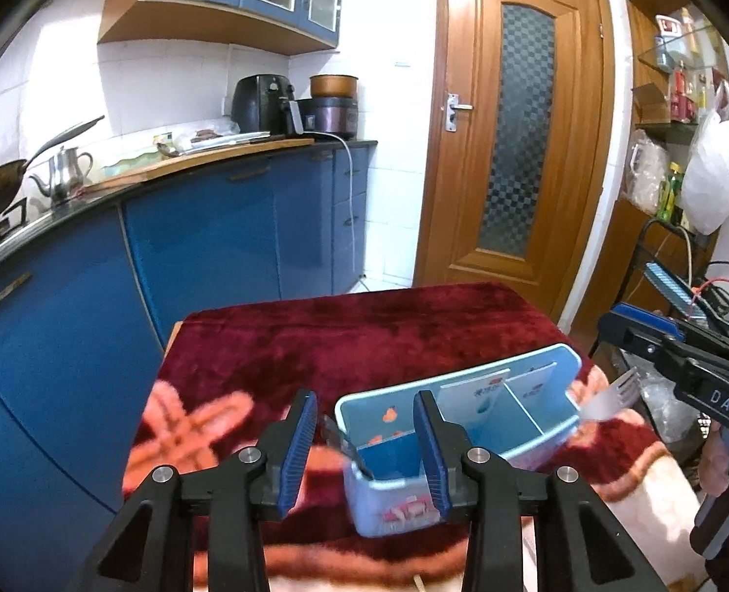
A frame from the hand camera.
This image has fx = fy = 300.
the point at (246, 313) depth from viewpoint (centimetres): 40.0
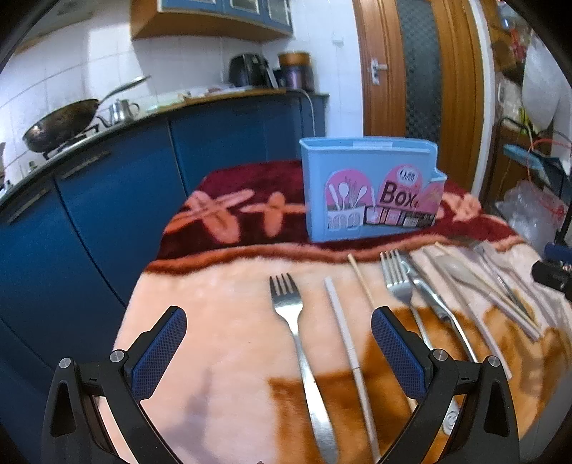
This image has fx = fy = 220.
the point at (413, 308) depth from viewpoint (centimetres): 16.2
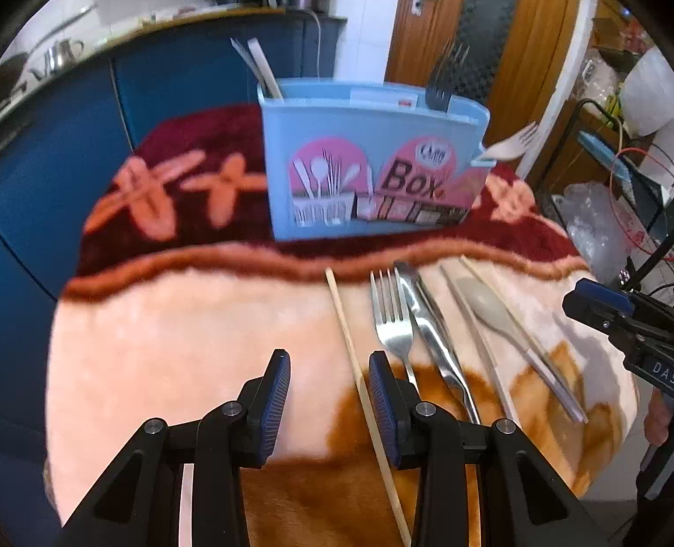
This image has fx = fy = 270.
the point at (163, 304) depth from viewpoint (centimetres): 15.7
